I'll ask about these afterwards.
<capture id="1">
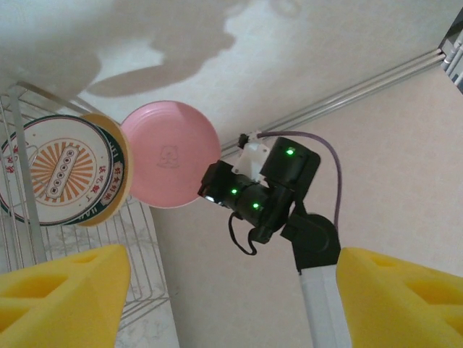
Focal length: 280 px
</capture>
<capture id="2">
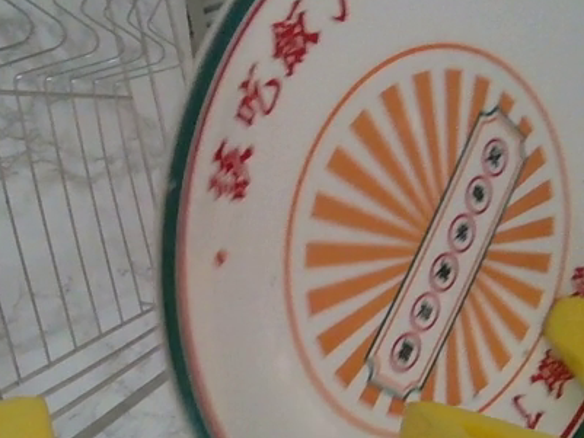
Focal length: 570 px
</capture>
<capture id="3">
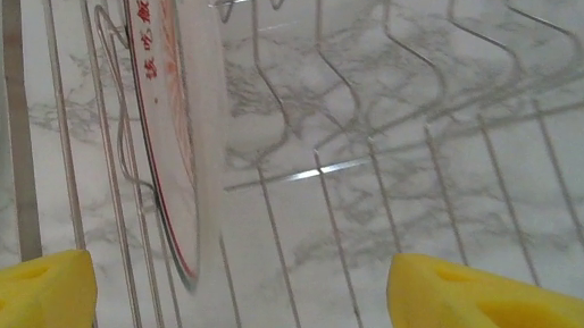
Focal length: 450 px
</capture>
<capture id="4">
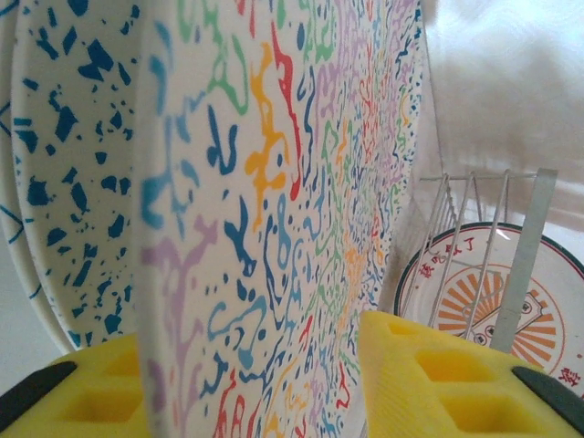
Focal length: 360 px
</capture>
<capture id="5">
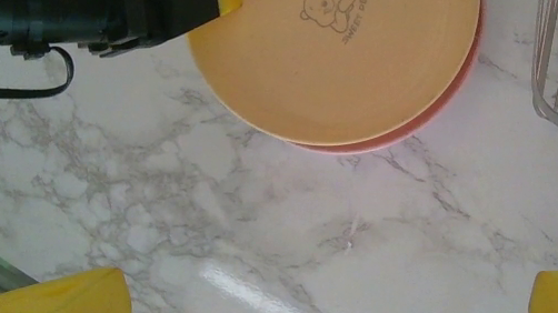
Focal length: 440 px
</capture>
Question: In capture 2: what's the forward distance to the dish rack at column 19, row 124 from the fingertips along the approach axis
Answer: 36.0 cm

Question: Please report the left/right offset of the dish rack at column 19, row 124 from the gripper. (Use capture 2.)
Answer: 16.3 cm left

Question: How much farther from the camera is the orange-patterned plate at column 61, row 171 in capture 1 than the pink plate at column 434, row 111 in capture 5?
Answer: 16.1 cm

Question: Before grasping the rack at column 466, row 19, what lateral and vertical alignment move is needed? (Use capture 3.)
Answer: 14.0 cm right and 0.3 cm up

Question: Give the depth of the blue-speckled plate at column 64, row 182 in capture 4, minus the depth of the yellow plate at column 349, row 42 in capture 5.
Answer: -22.7 cm

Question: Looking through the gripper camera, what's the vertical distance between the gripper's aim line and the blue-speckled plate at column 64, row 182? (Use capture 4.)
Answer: 4.0 cm up

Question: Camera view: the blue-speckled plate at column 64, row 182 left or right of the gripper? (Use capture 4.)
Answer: left

